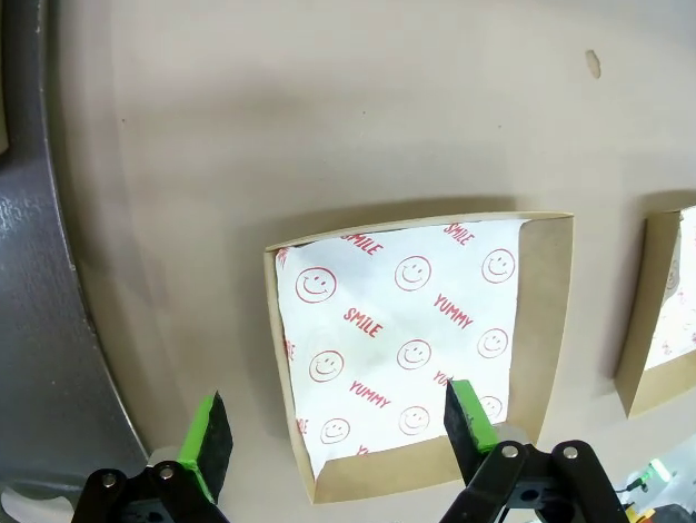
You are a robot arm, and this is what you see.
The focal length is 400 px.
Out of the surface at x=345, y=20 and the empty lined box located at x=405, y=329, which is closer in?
Out of the surface at x=345, y=20 and the empty lined box located at x=405, y=329, closest to the camera is the surface at x=345, y=20.
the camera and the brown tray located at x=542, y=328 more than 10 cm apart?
Yes.
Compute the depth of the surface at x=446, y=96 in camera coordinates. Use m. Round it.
The surface at x=446, y=96 lies at roughly 0.17 m from the camera.
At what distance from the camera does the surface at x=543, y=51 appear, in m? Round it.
Looking through the camera, the surface at x=543, y=51 is about 0.17 m away.
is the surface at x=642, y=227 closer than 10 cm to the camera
No.
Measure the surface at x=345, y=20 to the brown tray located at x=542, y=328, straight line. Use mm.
As the crow flies, the surface at x=345, y=20 to the brown tray located at x=542, y=328 is 178 mm.
